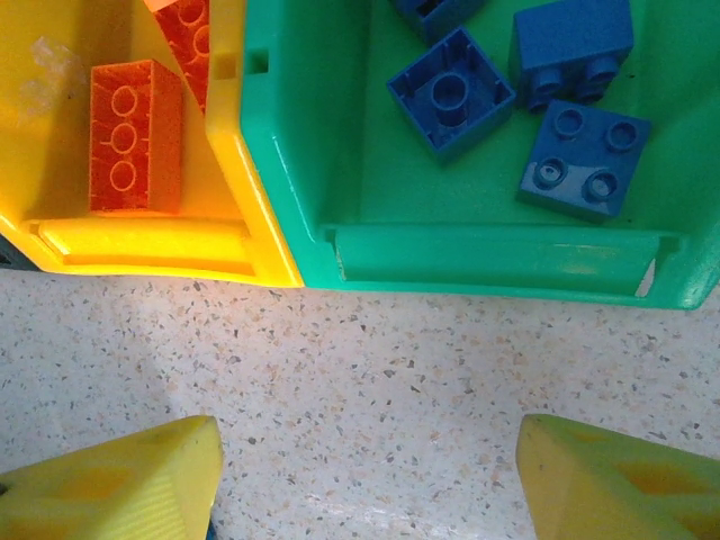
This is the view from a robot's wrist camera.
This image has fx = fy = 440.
[request] Would someone who claims the orange lego at (x=136, y=100) lies right of the image centre be mistaken?
[reply] yes
[request] If someone pokes the right side of the orange lego at (x=136, y=100) from the camera's perspective, does it slide closer or farther with respect to the small blue lego at (x=433, y=19)?
[reply] farther
